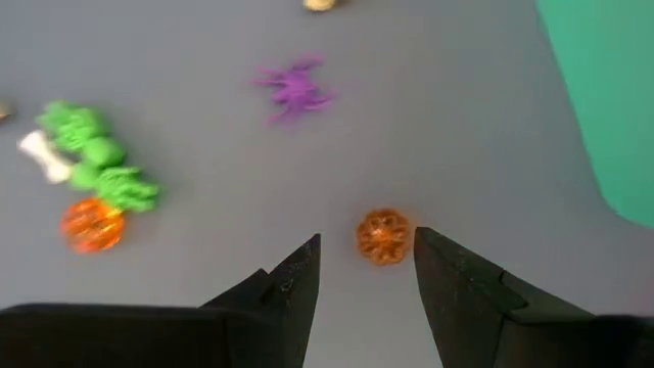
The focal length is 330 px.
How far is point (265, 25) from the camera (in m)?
0.14
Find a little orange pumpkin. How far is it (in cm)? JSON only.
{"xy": [384, 237], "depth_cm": 13.1}
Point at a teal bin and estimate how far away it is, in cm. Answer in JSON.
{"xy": [604, 101], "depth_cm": 11.7}
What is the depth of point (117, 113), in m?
0.14
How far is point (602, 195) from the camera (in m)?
0.13
